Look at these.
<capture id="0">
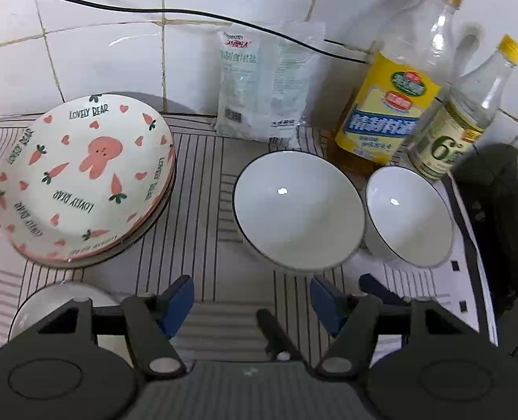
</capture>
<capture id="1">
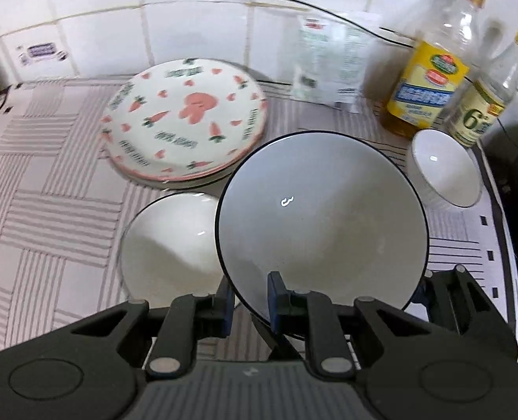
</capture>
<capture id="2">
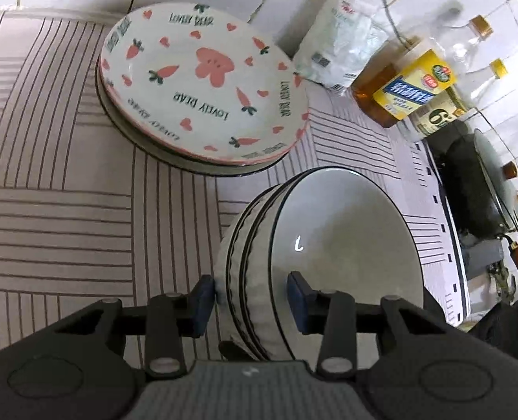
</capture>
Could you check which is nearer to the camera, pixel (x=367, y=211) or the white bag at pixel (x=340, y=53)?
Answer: pixel (x=367, y=211)
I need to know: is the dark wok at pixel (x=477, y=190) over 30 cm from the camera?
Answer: Yep
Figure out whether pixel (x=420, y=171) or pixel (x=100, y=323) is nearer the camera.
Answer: pixel (x=100, y=323)
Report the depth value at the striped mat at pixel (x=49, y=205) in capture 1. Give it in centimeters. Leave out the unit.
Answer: 30.2
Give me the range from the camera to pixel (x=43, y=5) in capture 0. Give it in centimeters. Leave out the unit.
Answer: 19.1
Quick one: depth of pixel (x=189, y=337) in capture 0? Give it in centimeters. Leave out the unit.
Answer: 23.1
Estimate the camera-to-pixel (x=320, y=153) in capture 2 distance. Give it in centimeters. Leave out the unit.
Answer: 34.0
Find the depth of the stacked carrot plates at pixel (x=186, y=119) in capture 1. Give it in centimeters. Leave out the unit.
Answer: 34.4
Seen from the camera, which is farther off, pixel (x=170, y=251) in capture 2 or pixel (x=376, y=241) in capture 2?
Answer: pixel (x=170, y=251) in capture 2
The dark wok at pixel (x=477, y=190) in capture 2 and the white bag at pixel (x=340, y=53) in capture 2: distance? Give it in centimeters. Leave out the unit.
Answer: 41.8
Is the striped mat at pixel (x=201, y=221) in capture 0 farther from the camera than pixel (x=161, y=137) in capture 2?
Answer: Yep
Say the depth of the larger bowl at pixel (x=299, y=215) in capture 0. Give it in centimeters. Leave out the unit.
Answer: 29.2
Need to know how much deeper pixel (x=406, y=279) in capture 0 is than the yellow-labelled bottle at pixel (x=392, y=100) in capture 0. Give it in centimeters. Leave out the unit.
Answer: 4.2
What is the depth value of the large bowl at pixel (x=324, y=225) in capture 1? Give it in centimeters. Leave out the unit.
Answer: 18.5
